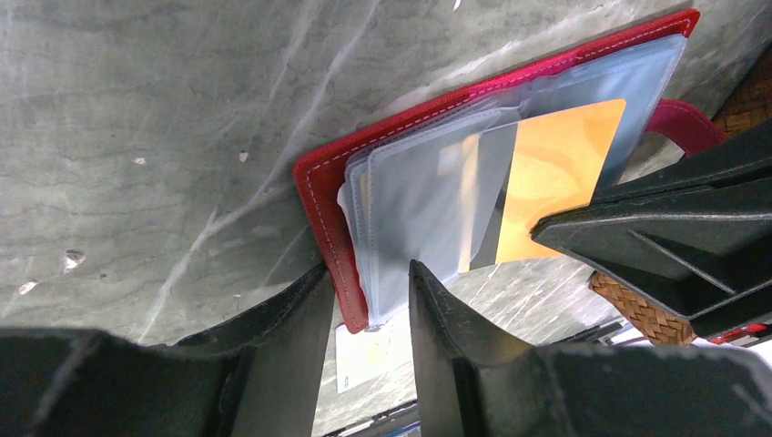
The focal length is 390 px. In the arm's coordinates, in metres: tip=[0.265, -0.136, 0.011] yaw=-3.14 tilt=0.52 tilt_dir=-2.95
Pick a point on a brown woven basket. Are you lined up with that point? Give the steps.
Brown woven basket: at (746, 109)
Where the gripper would land: (368, 266)
Error right in the image: about 0.226 m
Error up in the image: about 0.011 m
Image right, in the arm's axes = (cos(yaw), sin(yaw)) = (cos(-3.14), sin(-3.14)) = (-1.000, -0.002)
Image up, in the arm's axes = (-sin(yaw), cos(yaw)) = (0.002, -1.000)
Move = error right * image right + error up * image up = 0.226 * (-1.000, -0.002) + 0.011 * (0.002, -1.000) = (-0.226, -0.011) m
Goal = tip + move = (0.265, -0.136) + (-0.226, -0.011) = (0.039, -0.147) m
Distance to move = sqrt((-0.226)^2 + (-0.011)^2) = 0.226 m
Lined up (within 0.02 m)? 0.226 >= 0.02, so no
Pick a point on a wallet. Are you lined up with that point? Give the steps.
Wallet: at (617, 67)
Where the gripper would land: (368, 266)
Error right in the image: about 0.097 m
Error up in the image: about 0.060 m
Image right, in the arm's axes = (cos(yaw), sin(yaw)) = (cos(-3.14), sin(-3.14)) = (-1.000, -0.002)
Image up, in the arm's axes = (-sin(yaw), cos(yaw)) = (0.002, -1.000)
Move = error right * image right + error up * image up = 0.097 * (-1.000, -0.002) + 0.060 * (0.002, -1.000) = (-0.097, -0.060) m
Goal = tip + move = (0.265, -0.136) + (-0.097, -0.060) = (0.168, -0.196) m
Distance to move = sqrt((-0.097)^2 + (-0.060)^2) = 0.114 m
Lined up (within 0.02 m)? 0.114 >= 0.02, so no
